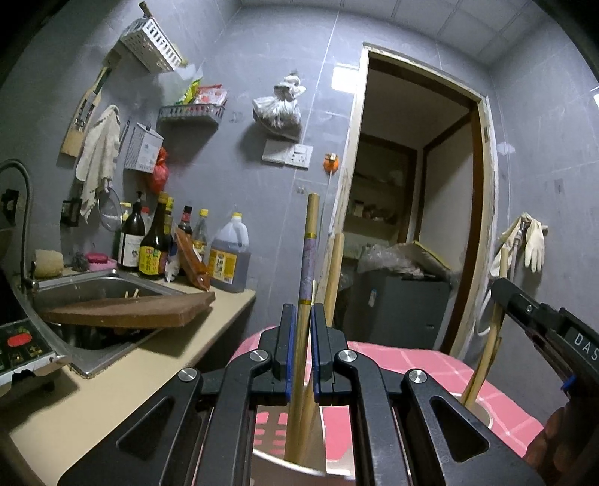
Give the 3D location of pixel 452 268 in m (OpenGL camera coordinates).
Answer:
(0.935, -0.100, -1.199)

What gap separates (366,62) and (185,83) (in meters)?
0.840

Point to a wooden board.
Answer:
(131,314)

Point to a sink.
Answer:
(94, 295)

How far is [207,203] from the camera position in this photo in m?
0.790

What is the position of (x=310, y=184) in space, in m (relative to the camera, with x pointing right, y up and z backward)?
(0.035, 0.240, -0.788)

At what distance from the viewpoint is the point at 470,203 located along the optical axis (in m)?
1.126

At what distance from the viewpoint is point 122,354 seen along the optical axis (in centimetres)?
23.0

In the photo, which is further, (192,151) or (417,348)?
(417,348)

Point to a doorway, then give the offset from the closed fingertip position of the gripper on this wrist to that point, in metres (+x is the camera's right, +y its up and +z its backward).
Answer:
(416, 209), offset (1.082, 0.438, -1.813)

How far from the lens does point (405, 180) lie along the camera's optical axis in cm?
203.1

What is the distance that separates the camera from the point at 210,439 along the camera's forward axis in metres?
0.040

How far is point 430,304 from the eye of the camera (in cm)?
119.1

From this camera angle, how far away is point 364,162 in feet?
6.826

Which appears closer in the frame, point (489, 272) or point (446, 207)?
point (489, 272)

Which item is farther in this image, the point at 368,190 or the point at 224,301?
the point at 368,190

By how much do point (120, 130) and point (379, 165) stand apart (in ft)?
7.009

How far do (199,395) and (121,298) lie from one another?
1.942ft

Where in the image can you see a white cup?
(296, 465)

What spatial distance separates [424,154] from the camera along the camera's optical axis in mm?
1878

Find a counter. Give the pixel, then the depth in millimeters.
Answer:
(124, 378), 190 millimeters

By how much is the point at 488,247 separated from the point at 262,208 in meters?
0.993

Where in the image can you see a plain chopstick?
(334,269)
